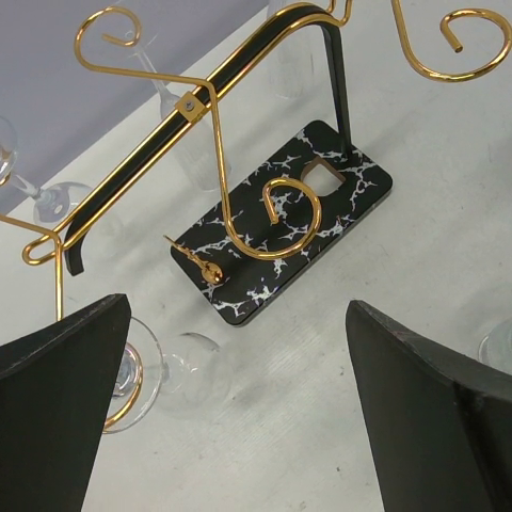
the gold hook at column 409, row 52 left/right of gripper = right
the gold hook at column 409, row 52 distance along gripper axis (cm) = 16.6
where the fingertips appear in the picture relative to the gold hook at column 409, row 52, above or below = below
